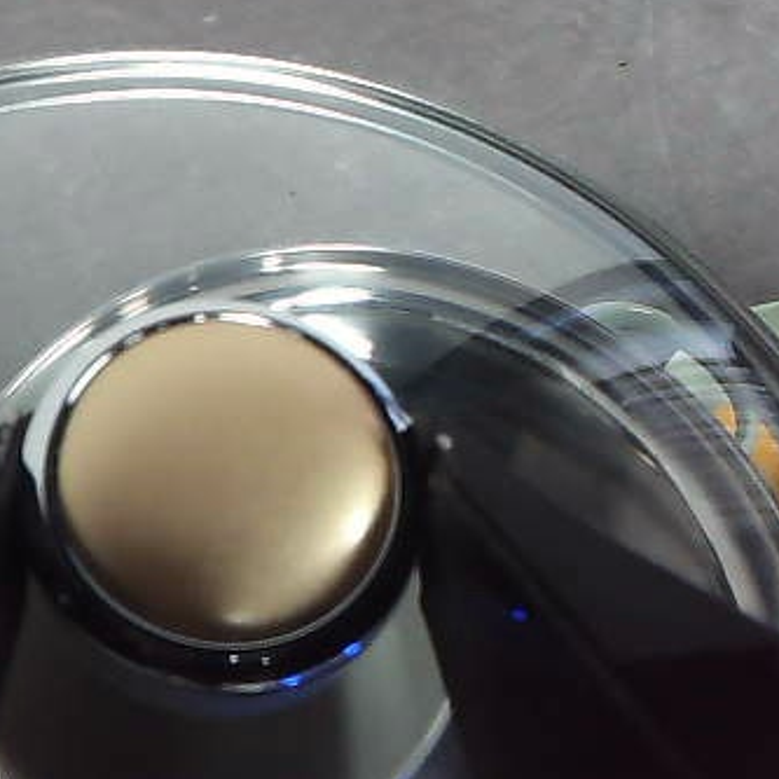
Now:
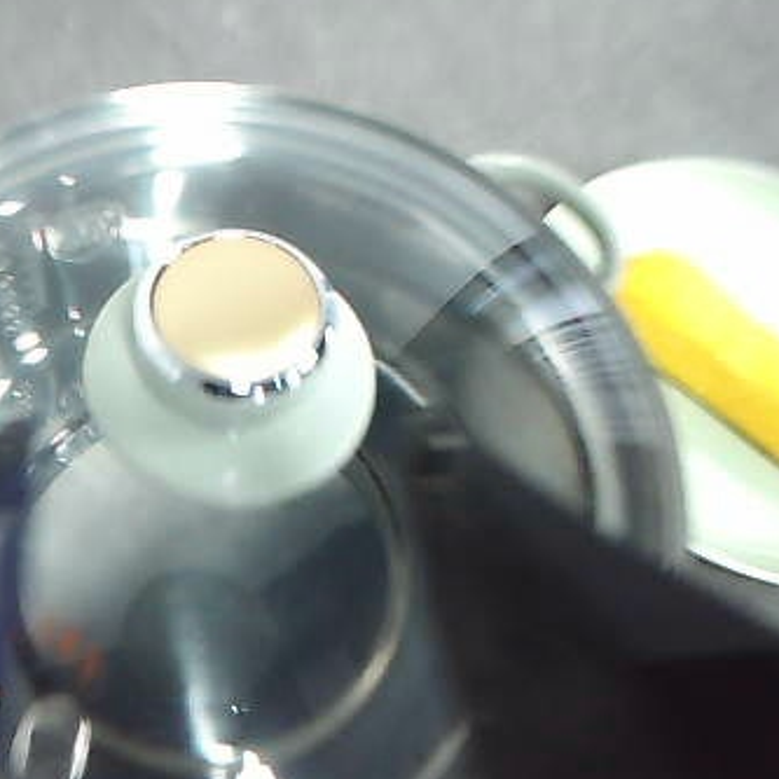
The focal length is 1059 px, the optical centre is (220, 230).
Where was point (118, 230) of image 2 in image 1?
hidden
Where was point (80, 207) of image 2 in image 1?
hidden
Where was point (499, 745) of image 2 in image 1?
on the gripper
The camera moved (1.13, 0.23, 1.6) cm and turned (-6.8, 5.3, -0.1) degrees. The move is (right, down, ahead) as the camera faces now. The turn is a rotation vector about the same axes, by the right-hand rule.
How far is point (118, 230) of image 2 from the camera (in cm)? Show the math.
Same point in image 1: hidden, so can't triangulate
Depth by eye: about 35.6 cm
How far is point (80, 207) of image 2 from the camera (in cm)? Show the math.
Same point in image 1: hidden, so can't triangulate
Depth by eye: about 35.0 cm
